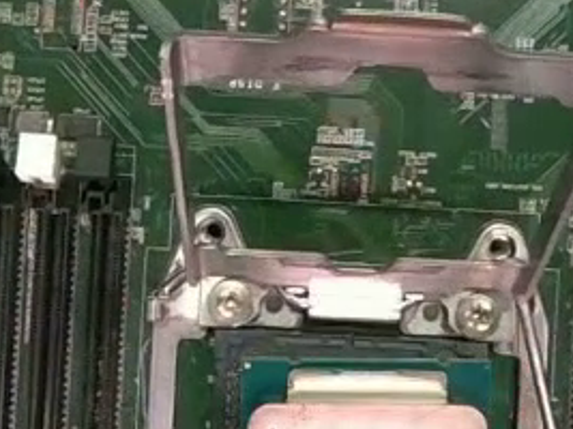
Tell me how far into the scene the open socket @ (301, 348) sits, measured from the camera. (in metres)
The open socket @ (301, 348) has a depth from the camera of 0.159 metres.
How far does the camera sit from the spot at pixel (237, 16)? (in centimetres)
The range from the camera to the spot at pixel (237, 16) is 16.5 centimetres.
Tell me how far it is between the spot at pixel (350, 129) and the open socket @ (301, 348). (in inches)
The spot at pixel (350, 129) and the open socket @ (301, 348) are 1.7 inches apart.
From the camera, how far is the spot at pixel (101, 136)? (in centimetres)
The spot at pixel (101, 136) is at a depth of 16.6 centimetres.
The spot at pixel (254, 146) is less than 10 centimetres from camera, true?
no
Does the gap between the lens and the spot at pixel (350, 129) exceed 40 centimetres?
no
